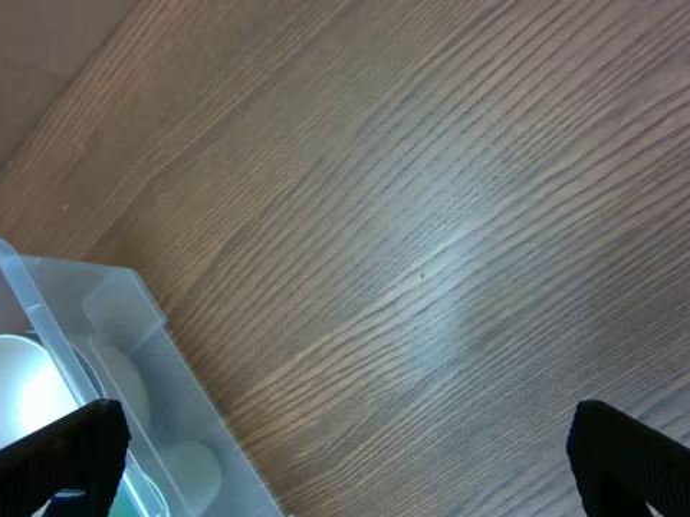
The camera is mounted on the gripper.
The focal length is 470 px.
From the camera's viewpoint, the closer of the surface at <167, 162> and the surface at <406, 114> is the surface at <406, 114>.
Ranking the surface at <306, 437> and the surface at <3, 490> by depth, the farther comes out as the surface at <306, 437>.
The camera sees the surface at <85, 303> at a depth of 39.1 centimeters.
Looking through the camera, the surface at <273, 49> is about 41.0 centimeters away.
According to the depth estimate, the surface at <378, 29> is 37.9 centimeters from the camera.
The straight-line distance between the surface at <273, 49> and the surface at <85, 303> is 27.4 centimeters.
